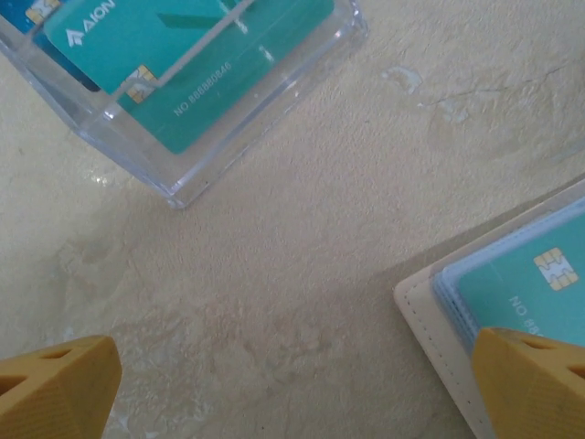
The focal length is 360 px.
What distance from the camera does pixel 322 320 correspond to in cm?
12.5

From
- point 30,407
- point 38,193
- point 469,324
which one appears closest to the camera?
point 30,407

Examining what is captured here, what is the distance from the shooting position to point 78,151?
15.9 centimetres

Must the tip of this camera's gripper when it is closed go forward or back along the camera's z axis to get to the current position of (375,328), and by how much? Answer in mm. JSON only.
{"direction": "forward", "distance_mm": 28}

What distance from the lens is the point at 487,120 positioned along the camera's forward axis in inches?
5.03

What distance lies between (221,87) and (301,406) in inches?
4.63

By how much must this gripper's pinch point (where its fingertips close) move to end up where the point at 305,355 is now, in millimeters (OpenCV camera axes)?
(5, 14, 31)

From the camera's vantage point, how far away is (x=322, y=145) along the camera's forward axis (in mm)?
138

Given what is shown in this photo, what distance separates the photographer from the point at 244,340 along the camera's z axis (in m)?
0.129

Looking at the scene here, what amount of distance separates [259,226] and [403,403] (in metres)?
0.078

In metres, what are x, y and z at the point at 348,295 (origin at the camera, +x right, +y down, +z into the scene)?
(0.021, 0.028, 0.125)

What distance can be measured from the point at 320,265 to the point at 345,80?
73 millimetres

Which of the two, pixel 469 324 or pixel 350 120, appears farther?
pixel 350 120

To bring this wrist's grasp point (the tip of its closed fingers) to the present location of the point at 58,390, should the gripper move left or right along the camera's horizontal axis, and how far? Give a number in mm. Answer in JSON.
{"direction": "left", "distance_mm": 48}

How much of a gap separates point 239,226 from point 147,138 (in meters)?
0.046

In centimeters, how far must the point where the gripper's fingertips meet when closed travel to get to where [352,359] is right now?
3.7

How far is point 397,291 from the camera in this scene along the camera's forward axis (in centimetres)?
12.2

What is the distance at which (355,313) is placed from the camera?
124 millimetres

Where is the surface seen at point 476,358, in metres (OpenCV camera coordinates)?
(0.049, 0.037, 0.092)

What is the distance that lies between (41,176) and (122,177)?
4.2cm

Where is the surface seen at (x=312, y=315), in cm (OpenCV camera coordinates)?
(0.8, 3.5, 12.6)

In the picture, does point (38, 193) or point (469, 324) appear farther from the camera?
point (38, 193)

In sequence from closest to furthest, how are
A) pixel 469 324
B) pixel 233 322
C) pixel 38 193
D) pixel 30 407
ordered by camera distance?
1. pixel 30 407
2. pixel 469 324
3. pixel 233 322
4. pixel 38 193

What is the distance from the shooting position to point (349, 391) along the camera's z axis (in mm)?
119

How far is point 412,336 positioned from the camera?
0.390 feet

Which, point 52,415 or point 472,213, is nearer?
point 52,415

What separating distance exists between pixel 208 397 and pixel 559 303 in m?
0.118
